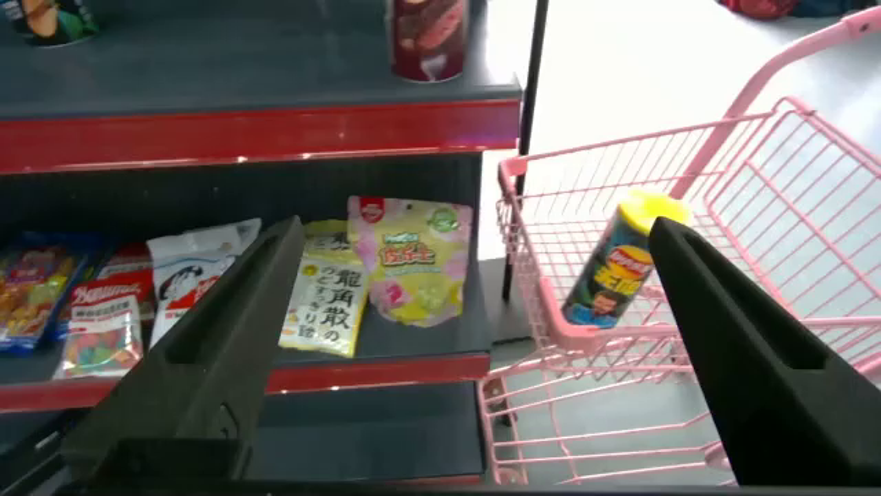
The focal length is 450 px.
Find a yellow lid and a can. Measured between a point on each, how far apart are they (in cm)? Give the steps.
Yellow lid: pixel (643, 205), depth ≈ 43.3 cm
Can: pixel (620, 266), depth ≈ 46.1 cm
Gap across the image ≈ 6.1 cm
Depth gap = 46.1 - 43.3 = 2.8 cm
Total distance = √(gap across the image² + depth gap²) = √(6.1² + 2.8²) = 6.7 cm
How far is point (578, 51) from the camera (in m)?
2.756
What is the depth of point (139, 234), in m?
0.837
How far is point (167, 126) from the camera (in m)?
0.354
